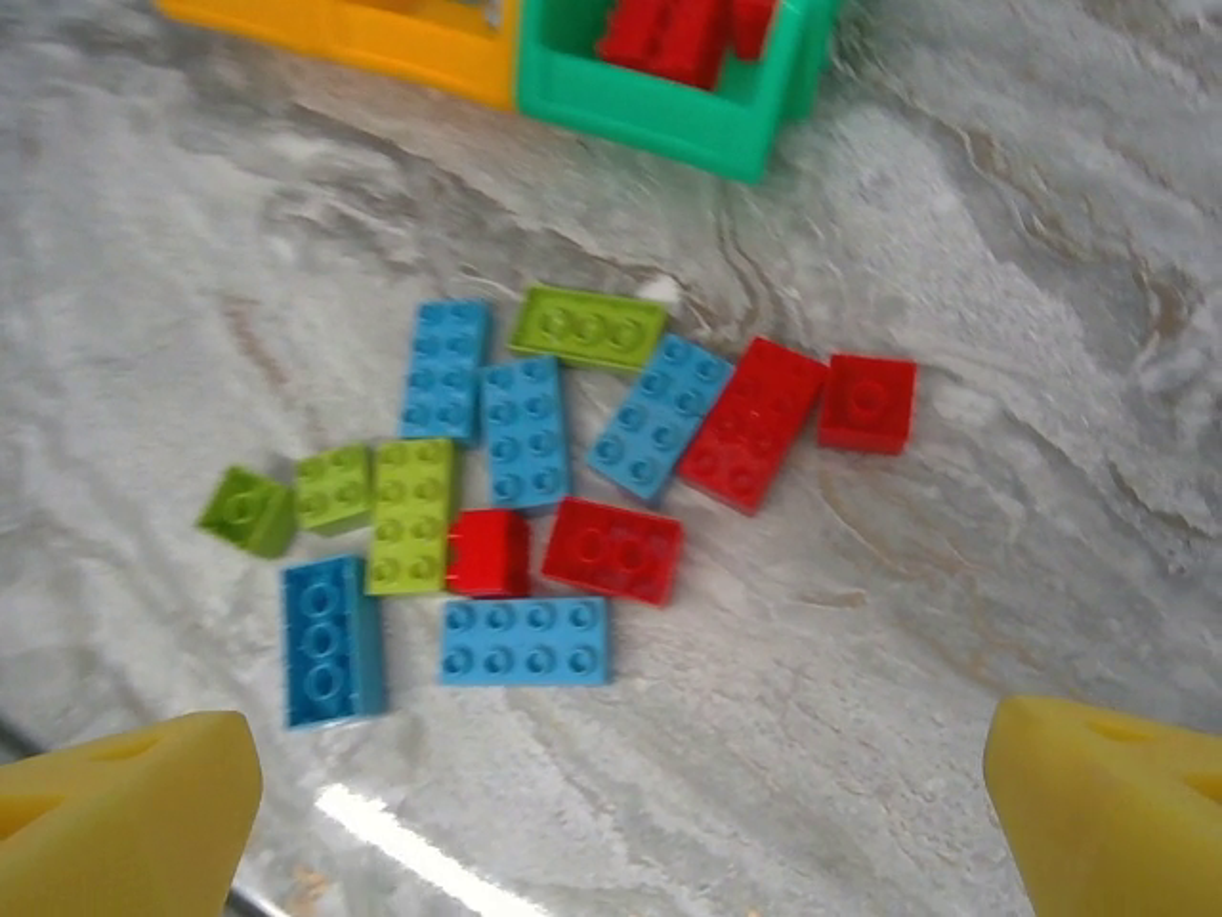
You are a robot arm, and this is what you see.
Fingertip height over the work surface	19.4 centimetres
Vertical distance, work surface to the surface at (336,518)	1.8 centimetres
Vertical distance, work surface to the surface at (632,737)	0.0 centimetres
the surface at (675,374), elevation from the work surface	1.8 centimetres
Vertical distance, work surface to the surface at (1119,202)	0.0 centimetres
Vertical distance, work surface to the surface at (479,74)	3.8 centimetres
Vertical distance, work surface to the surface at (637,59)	3.4 centimetres
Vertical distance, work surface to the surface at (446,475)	1.9 centimetres
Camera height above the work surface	29.2 centimetres
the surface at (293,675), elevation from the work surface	2.1 centimetres
